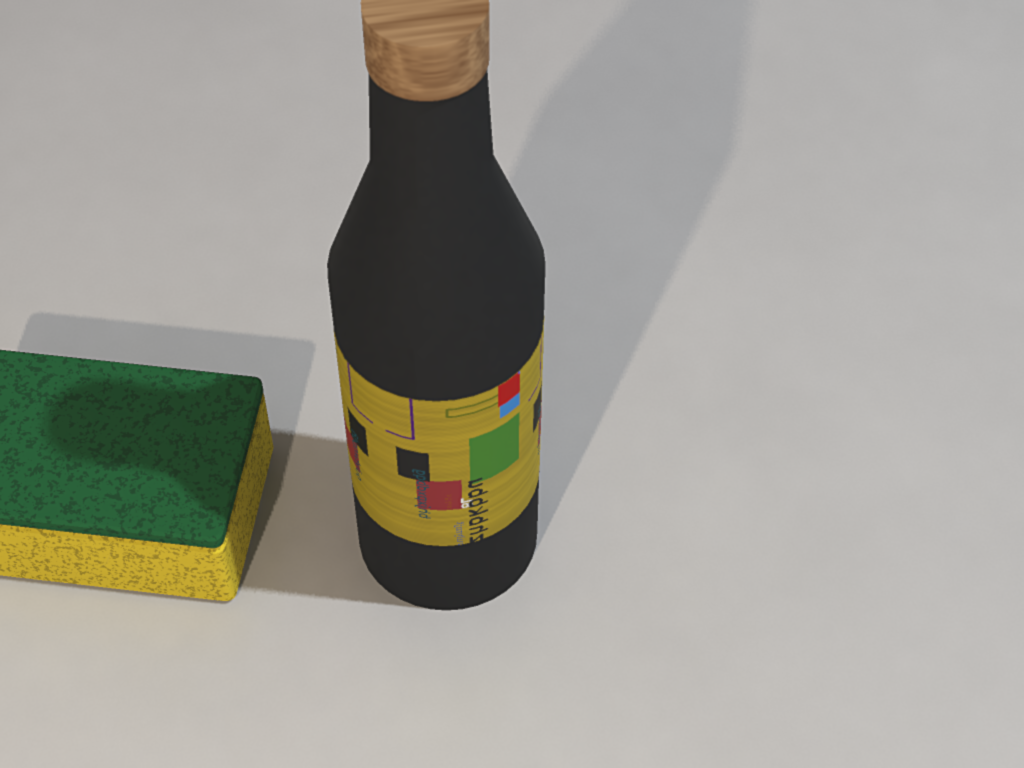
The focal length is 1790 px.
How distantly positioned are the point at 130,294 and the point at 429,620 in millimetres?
179

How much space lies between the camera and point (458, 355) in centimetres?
47.7

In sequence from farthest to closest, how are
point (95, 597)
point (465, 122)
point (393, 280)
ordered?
1. point (95, 597)
2. point (393, 280)
3. point (465, 122)

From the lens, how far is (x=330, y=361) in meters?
0.646

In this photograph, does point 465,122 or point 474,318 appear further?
point 474,318

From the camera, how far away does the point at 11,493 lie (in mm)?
564

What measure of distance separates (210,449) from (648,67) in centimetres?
27.1

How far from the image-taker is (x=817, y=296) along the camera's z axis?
0.665 m

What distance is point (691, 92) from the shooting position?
2.394 ft

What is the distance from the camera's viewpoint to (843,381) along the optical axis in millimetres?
642

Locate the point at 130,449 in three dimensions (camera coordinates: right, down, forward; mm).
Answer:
(-122, 21, 574)

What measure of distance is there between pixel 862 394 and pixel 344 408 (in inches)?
8.08

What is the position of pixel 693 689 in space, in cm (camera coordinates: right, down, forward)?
(5.8, 9.7, 56.8)

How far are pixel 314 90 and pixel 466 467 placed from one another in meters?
0.263

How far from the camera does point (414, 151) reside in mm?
436

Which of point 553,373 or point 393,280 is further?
point 553,373

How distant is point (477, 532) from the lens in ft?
1.804

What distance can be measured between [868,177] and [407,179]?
308 millimetres

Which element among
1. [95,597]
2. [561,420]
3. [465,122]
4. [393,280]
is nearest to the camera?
[465,122]

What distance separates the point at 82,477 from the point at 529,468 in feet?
0.469

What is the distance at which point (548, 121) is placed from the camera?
719 millimetres

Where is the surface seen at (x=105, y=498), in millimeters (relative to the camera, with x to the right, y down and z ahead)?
(-128, 36, 563)

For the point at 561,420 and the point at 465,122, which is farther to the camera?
the point at 561,420
